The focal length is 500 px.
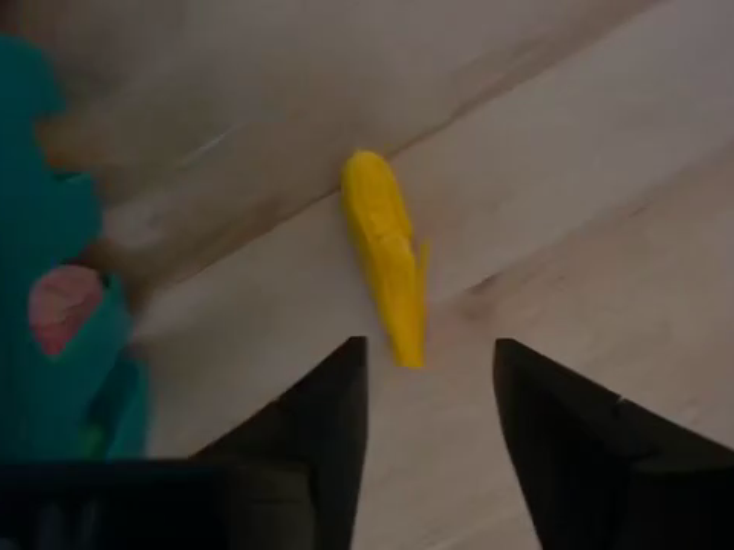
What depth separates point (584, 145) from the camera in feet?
0.461

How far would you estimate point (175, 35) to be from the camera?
12.1 cm

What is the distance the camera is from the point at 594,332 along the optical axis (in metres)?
0.163

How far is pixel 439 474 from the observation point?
7.01 inches

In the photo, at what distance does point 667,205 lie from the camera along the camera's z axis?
0.491 ft

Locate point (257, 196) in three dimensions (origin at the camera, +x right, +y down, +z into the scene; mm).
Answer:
(-30, -21, 137)

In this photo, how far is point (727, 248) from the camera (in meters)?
0.157

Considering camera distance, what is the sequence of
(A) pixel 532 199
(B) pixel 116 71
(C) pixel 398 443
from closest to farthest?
1. (B) pixel 116 71
2. (A) pixel 532 199
3. (C) pixel 398 443

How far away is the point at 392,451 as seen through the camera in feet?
0.564

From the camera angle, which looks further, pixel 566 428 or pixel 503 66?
pixel 503 66

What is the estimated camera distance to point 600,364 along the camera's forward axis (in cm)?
16.8

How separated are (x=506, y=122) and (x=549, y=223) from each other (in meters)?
0.034

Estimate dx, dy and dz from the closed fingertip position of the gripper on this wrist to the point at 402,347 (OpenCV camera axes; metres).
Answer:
(-0.004, 0.002, 0.041)

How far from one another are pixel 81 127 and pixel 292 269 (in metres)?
0.064

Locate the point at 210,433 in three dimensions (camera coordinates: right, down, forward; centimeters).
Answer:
(-5.1, 5.1, 16.2)

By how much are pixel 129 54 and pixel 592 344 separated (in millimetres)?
161

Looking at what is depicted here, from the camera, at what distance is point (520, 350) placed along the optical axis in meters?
0.097

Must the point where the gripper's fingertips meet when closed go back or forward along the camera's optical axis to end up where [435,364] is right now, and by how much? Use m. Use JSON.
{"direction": "forward", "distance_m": 0.052}

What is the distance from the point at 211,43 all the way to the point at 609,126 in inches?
4.32

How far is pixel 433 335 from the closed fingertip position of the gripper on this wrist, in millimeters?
49

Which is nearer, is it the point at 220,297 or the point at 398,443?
the point at 220,297

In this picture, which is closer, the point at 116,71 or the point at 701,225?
the point at 116,71

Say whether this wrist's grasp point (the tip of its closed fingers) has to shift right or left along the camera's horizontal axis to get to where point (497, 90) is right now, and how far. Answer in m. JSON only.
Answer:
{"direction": "right", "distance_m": 0.021}

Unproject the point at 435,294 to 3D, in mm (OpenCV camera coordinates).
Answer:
(21, 6, 152)

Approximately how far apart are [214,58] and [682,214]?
14.4cm

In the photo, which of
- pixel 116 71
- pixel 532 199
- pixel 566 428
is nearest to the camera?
pixel 566 428

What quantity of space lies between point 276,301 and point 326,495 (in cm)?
8.8
